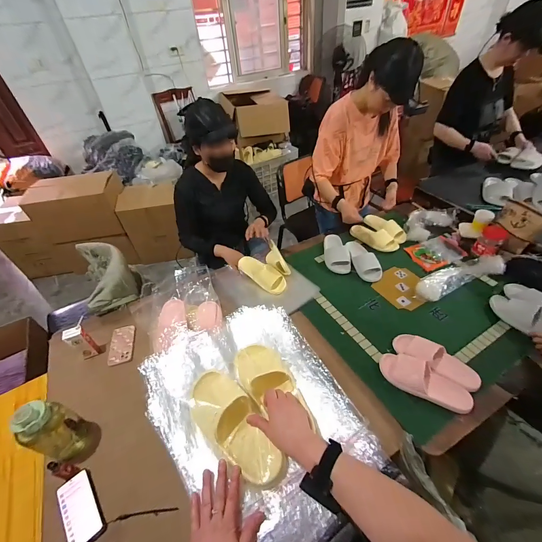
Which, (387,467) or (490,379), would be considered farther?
(490,379)

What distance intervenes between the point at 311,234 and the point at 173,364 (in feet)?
4.502

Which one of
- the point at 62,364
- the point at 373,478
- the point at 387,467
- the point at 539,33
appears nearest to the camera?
the point at 373,478

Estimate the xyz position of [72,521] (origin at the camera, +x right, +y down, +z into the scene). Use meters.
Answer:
(-0.484, 0.610, 0.666)

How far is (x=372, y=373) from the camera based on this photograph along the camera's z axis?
35.62 inches

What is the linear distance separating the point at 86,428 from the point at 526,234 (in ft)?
6.200

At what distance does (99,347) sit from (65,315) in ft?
2.047

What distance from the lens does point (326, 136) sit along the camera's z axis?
1.256 meters

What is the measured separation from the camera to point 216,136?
3.539ft

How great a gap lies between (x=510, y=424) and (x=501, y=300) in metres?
0.473

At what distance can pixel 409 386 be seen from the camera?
0.833 meters

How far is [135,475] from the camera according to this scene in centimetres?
98.9

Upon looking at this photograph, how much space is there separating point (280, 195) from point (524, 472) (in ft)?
6.303

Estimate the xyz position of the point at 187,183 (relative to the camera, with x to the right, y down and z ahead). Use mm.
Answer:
(-377, -397, 1261)

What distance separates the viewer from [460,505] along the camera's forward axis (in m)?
0.995

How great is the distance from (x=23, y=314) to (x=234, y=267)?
1.935 meters

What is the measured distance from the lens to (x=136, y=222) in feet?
7.561

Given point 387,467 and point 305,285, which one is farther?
point 305,285

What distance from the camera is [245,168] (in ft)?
4.399

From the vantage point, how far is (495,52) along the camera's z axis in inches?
66.61

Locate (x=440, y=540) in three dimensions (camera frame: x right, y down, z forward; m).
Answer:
(0.222, 0.353, 0.348)

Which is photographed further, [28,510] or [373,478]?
[28,510]

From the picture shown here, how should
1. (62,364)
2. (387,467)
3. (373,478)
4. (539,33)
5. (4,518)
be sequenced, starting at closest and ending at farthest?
(373,478)
(387,467)
(4,518)
(62,364)
(539,33)
